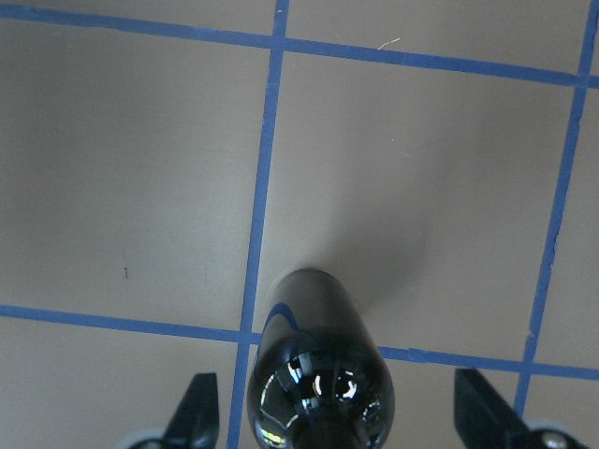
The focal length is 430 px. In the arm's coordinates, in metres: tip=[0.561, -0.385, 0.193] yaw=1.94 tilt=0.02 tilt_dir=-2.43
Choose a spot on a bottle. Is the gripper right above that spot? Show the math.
Bottle: at (321, 387)
Where the gripper would land: (328, 345)
Gap right in the picture ≈ -0.004 m
Gap up in the picture ≈ -0.016 m
Picture right, in the arm's axes = (cos(yaw), sin(yaw)) = (cos(1.94), sin(1.94)) = (-0.361, 0.933)
Picture up, in the arm's axes = (-sin(yaw), cos(yaw)) = (-0.933, -0.361)
Move = gap right × picture right + gap up × picture up = -0.004 × (-0.361, 0.933) + (-0.016) × (-0.933, -0.361) = (0.016, 0.002) m
Goal = tip + move = (0.561, -0.385) + (0.016, 0.002) = (0.577, -0.383) m
Distance to move = √(0.016² + 0.002²) = 0.016 m
Lined up (within 0.02 m)? 0.016 < 0.02, so yes
